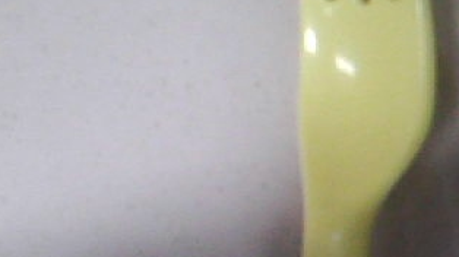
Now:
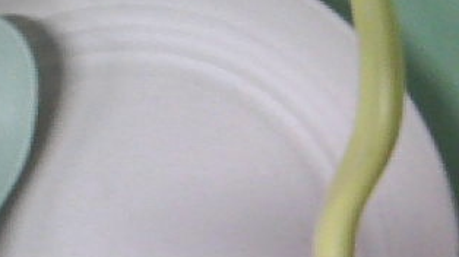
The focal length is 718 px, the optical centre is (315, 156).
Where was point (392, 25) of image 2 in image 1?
moved
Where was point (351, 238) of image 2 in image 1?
moved
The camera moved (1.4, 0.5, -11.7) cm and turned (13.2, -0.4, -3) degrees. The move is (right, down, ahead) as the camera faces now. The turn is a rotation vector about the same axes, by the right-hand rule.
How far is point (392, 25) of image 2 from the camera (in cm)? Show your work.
Match in image 1: it moved, so can't triangulate
Depth ≈ 11.7 cm
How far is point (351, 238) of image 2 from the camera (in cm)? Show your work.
Match in image 1: it moved, so can't triangulate
Depth ≈ 11.5 cm
